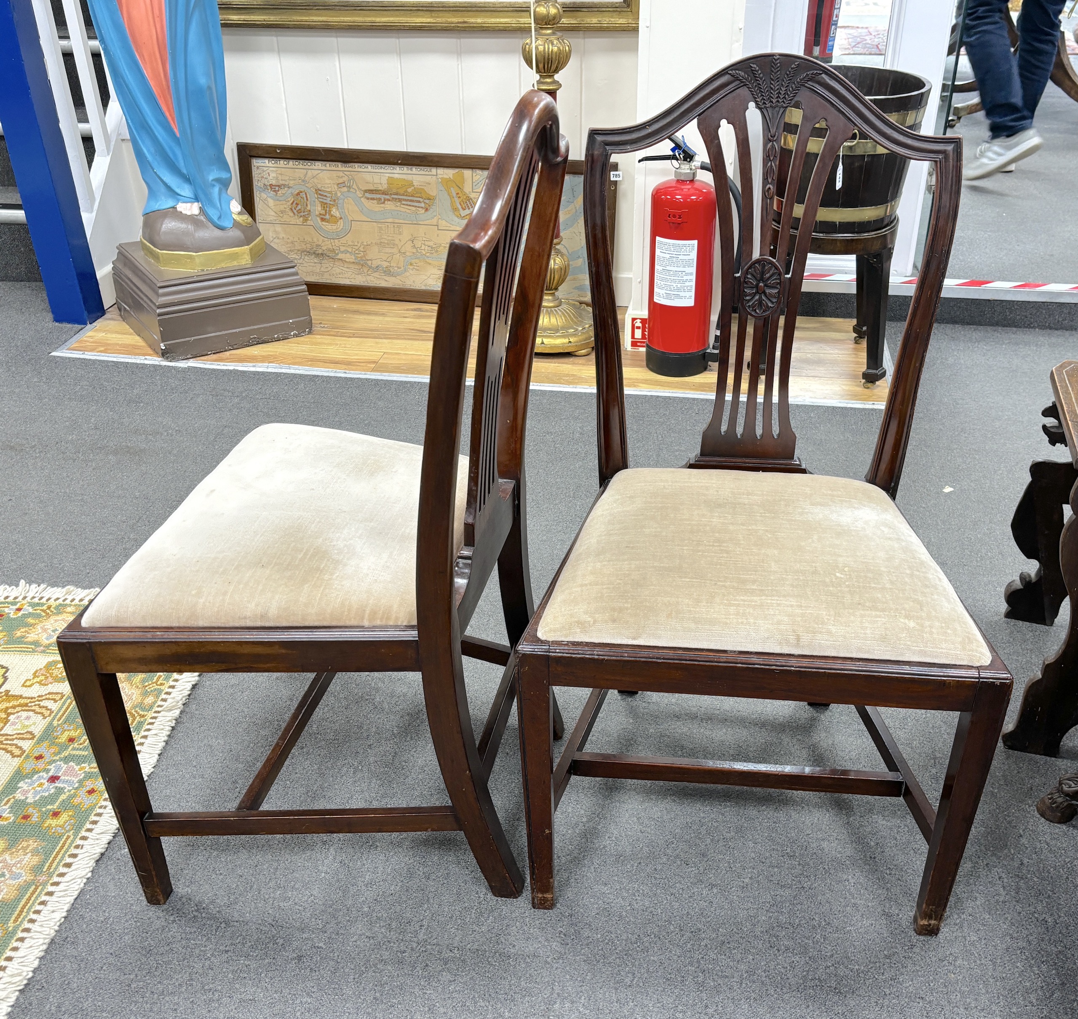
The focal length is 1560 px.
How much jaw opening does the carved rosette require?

0.2 feet wide.

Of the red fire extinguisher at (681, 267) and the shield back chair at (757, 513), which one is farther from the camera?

That would be the red fire extinguisher.

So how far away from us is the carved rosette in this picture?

7.5 feet from the camera.

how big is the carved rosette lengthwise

About 0.3 feet.

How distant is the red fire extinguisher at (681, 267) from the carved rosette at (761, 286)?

3.4 feet or so.

